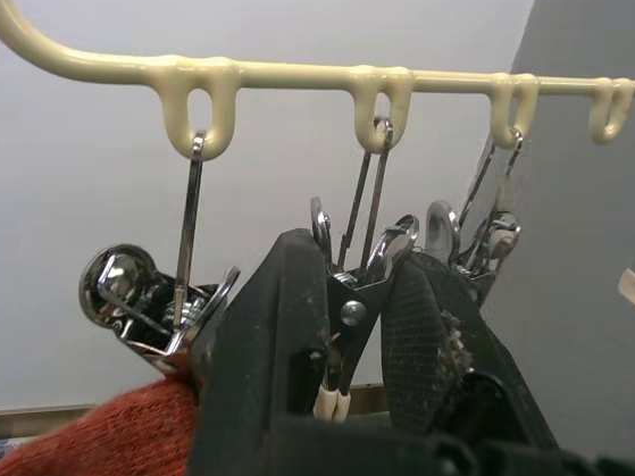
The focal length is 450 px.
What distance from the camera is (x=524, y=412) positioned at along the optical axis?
0.063 metres

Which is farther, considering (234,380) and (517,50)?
(517,50)

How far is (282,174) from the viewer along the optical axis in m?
0.662

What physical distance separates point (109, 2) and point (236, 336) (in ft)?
1.770

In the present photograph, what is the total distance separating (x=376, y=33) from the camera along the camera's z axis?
1.963ft

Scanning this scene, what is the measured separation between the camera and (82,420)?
102mm

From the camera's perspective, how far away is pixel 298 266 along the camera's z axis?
3.17 inches

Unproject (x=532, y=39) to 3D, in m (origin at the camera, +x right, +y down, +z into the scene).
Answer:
(0.323, -0.299, 0.663)

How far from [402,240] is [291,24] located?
1.750ft

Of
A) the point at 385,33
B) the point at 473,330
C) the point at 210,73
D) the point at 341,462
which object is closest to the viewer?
the point at 341,462

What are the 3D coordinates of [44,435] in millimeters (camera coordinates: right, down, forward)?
(-63, 46, 103)

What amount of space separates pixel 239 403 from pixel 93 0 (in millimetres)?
548

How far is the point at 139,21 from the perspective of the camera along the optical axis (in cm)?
49.7

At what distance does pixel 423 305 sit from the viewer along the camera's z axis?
0.261ft

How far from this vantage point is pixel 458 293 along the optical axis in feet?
0.257

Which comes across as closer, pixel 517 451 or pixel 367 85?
pixel 517 451

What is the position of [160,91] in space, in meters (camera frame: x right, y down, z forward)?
(-0.035, -0.033, 0.099)

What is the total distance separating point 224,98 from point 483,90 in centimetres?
6.9

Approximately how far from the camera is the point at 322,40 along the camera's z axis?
579 mm

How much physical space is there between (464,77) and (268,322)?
0.094 meters

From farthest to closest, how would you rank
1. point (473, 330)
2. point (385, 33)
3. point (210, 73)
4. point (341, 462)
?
point (385, 33)
point (210, 73)
point (473, 330)
point (341, 462)

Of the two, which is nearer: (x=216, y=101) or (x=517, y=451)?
(x=517, y=451)

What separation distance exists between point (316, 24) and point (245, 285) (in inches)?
22.06
